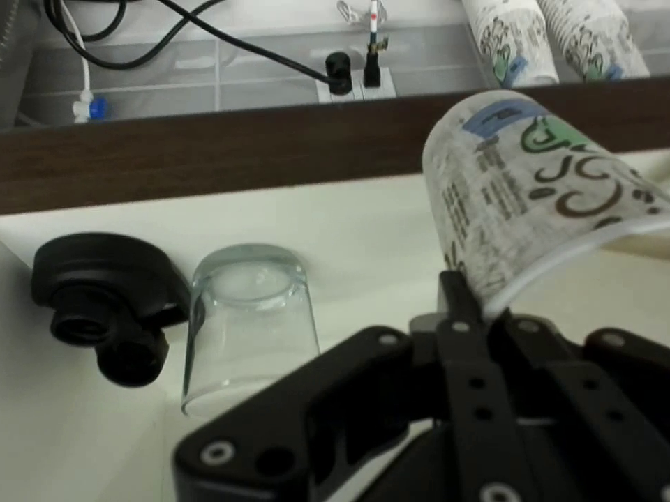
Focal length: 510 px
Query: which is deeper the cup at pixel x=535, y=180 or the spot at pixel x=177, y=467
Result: The cup at pixel x=535, y=180 is the more distant one.
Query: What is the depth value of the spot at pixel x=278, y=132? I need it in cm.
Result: Somewhere near 28 cm.
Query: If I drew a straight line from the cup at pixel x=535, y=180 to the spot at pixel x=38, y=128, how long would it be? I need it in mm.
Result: Straight line: 250 mm.
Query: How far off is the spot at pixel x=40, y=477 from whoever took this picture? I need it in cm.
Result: Estimated at 28 cm.
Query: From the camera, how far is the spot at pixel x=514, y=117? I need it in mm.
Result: 193 mm.
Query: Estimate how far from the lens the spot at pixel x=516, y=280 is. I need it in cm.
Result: It's roughly 14 cm from the lens.
